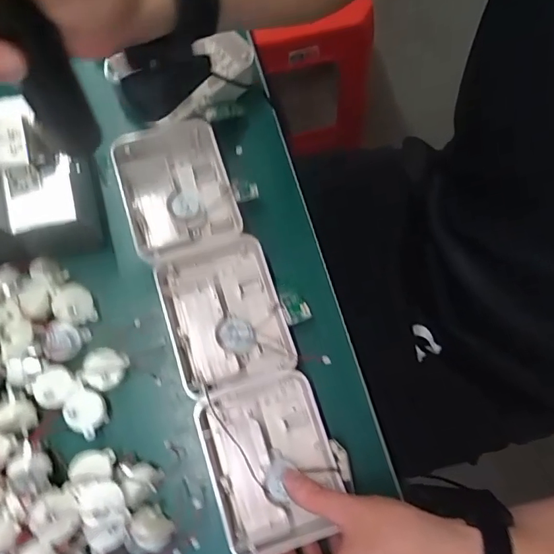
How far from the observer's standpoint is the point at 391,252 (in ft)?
1.730

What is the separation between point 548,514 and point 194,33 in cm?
41.7

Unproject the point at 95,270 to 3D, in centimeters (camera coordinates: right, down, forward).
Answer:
(-17.2, -0.7, 44.2)

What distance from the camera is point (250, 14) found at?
334 millimetres

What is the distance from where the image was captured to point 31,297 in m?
0.405

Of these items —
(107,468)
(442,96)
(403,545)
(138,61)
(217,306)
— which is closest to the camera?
(138,61)

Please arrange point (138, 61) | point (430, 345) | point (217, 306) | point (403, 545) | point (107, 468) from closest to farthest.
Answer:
1. point (138, 61)
2. point (403, 545)
3. point (107, 468)
4. point (217, 306)
5. point (430, 345)

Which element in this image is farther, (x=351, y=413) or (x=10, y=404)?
(x=351, y=413)

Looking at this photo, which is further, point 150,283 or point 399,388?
point 399,388

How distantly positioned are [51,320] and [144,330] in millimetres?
80

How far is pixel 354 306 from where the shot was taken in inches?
20.94

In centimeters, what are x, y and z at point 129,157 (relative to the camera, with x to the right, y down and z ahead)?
(-14.1, -11.4, 44.7)

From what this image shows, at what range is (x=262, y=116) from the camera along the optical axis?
0.499 m

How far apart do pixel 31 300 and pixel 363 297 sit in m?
0.335

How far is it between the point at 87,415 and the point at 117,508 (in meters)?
0.084

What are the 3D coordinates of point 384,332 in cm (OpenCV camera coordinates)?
(12.1, 6.3, 52.8)

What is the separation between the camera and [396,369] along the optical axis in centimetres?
52.4

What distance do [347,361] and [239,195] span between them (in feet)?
0.692

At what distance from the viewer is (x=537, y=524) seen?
0.335 m

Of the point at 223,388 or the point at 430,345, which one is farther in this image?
the point at 430,345

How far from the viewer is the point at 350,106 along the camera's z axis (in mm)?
1044

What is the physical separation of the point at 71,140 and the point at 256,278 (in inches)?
8.01

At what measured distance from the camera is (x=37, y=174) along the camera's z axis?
384 millimetres
